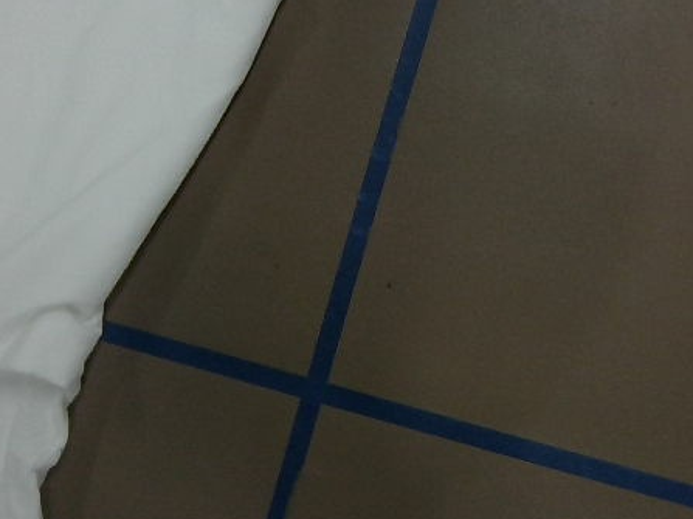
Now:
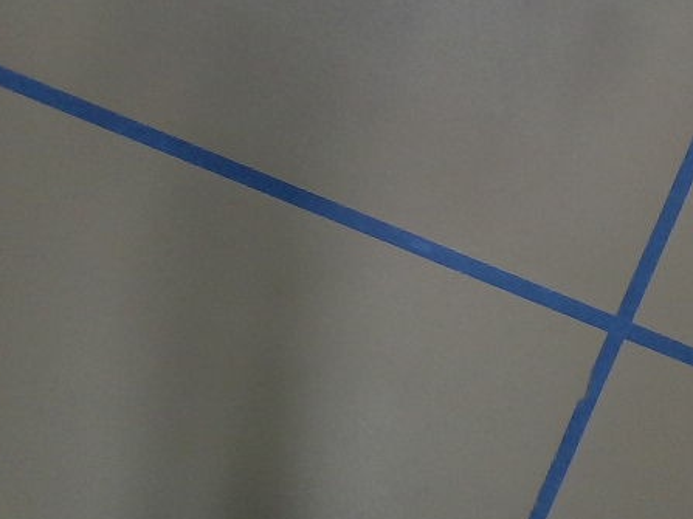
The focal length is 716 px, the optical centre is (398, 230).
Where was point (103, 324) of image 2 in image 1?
out of view
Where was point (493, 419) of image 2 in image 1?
out of view
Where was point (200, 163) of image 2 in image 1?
[628, 485]
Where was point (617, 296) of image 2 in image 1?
out of view
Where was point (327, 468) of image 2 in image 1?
out of view
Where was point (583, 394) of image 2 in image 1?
out of view
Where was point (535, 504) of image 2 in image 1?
out of view
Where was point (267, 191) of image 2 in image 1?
out of view
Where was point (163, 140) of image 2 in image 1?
[583, 464]
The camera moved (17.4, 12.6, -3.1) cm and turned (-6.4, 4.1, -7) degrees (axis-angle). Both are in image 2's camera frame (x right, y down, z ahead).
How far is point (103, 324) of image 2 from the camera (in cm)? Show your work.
Match in image 1: out of view, so can't triangulate
Estimated depth ≈ 38.3 cm
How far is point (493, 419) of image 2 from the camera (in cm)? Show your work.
Match in image 1: out of view, so can't triangulate
Estimated depth ≈ 39.7 cm
